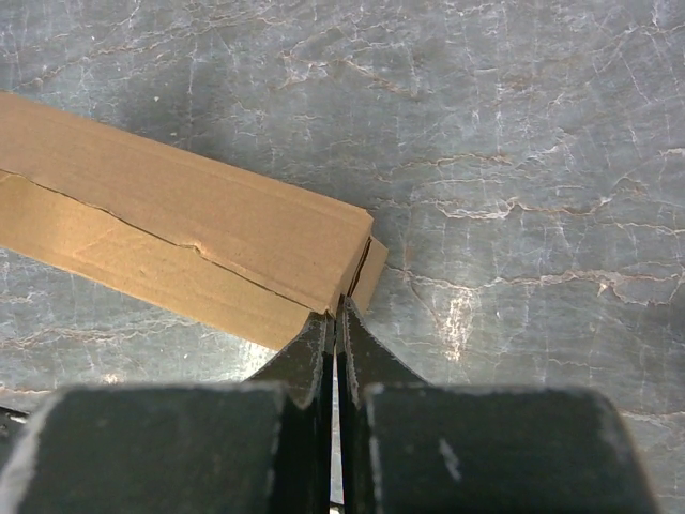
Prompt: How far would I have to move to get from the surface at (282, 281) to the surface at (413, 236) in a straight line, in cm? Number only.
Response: 11.2

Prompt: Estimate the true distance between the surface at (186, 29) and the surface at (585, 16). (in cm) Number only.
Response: 23.2

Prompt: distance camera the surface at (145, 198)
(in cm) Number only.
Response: 16.1

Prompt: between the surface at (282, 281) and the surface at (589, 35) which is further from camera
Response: surface at (589, 35)

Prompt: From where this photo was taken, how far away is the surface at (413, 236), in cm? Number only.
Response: 23.6

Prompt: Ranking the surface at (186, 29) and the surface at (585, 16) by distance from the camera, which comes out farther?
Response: surface at (186, 29)

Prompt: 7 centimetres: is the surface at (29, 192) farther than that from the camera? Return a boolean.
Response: True

